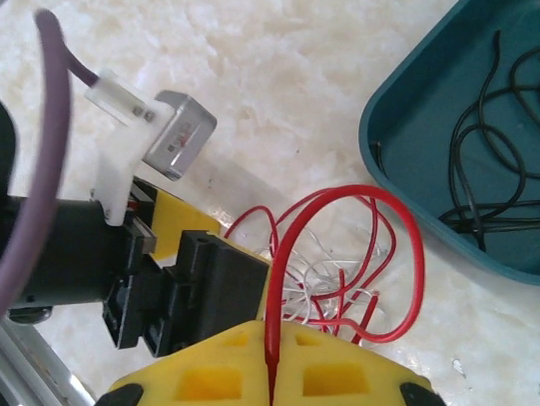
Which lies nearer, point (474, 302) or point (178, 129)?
point (178, 129)

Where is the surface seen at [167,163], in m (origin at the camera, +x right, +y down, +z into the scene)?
(-0.049, -0.019, 0.186)

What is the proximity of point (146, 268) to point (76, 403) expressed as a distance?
0.201m

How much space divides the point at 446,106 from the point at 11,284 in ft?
1.020

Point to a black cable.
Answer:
(488, 149)

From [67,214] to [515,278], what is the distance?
0.233 metres

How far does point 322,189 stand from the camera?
1.045 feet

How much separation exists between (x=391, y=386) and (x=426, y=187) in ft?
0.850

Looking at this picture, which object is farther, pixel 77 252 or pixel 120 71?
pixel 120 71

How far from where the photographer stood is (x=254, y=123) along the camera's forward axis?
0.349 m

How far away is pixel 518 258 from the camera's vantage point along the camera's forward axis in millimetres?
272

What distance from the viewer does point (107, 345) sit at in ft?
1.048

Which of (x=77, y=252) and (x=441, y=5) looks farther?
(x=441, y=5)

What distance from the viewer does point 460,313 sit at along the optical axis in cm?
27.4

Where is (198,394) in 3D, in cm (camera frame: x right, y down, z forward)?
(-1.3, 3.5, 7.2)

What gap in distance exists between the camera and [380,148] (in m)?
0.306

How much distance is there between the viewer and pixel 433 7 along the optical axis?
0.343 meters

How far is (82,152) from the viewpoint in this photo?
0.379 metres
